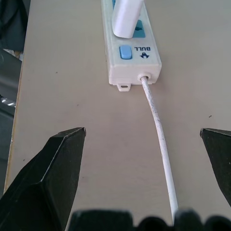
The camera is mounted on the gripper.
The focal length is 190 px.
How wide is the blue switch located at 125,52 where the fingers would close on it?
0.013m.
